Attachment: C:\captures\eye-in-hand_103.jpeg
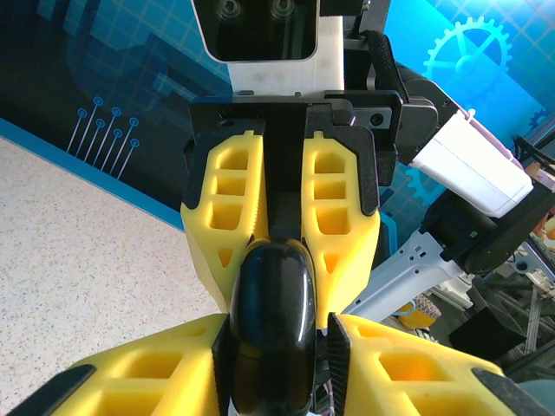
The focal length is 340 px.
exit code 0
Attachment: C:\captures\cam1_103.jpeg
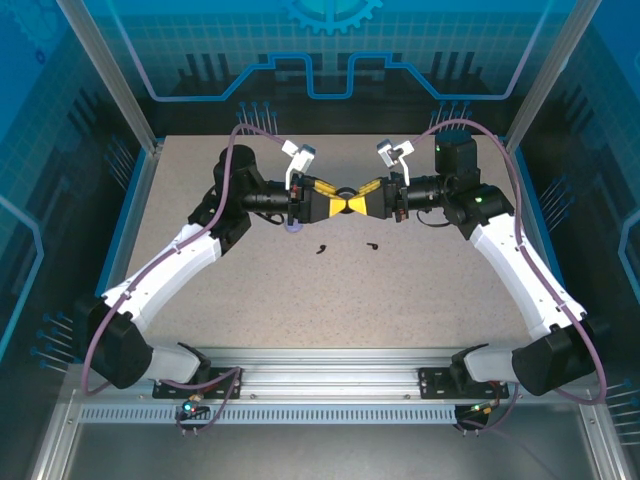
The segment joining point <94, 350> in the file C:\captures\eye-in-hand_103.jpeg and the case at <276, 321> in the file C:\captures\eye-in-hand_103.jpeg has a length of 44.9 centimetres.
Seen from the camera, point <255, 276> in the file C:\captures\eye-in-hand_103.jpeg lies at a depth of 7.6 centimetres.
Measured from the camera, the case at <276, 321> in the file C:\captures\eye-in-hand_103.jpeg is 7.1 centimetres away.
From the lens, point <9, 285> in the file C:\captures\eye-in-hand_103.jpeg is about 42.4 centimetres away.
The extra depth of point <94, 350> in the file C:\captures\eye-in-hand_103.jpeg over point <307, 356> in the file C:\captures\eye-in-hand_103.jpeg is 35.0 centimetres.
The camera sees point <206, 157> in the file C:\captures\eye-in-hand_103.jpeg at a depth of 12.7 centimetres.
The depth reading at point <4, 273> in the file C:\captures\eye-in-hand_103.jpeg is 43.2 centimetres.
